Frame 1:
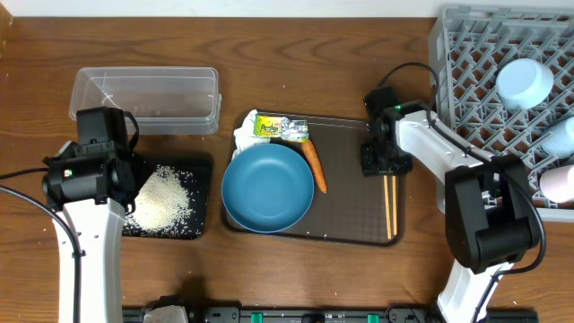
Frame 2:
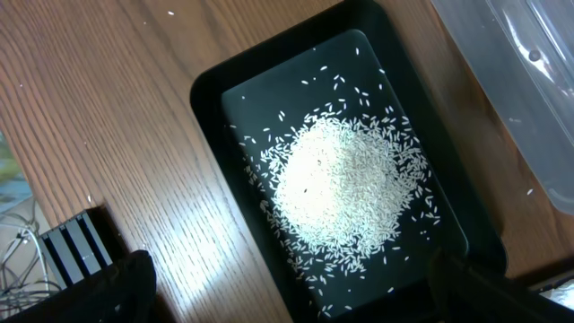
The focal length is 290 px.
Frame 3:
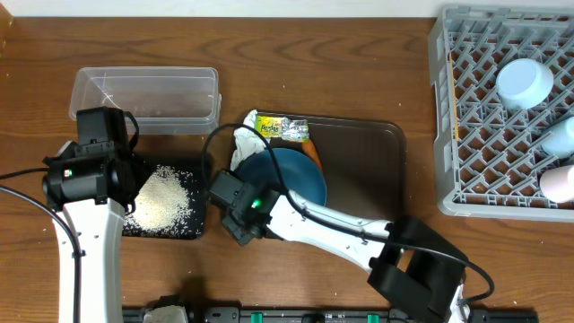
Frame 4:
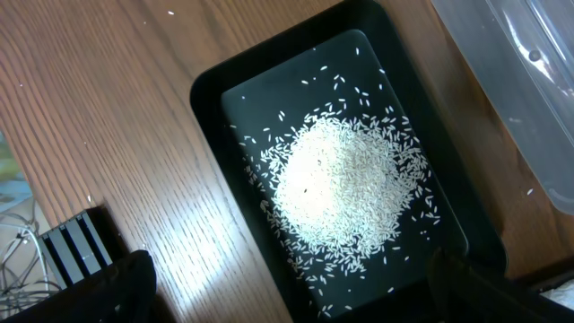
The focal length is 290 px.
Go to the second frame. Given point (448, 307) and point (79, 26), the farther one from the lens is point (79, 26).
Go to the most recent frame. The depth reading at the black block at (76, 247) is 28.5 cm.
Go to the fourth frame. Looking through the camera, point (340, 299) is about 28.4 cm away.
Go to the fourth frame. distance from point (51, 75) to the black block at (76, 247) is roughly 18.1 cm
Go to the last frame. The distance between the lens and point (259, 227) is 28.3 cm.
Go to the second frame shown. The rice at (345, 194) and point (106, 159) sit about 24.7 cm from each other.
